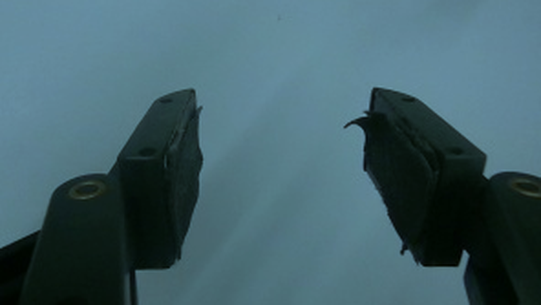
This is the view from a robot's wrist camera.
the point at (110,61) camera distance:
0.178m
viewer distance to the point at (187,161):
0.091m
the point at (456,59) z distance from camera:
0.205m
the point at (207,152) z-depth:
0.174m
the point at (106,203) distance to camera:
0.069m
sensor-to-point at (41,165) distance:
0.162m
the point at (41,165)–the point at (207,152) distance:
0.069m
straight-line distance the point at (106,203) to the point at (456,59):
0.193m
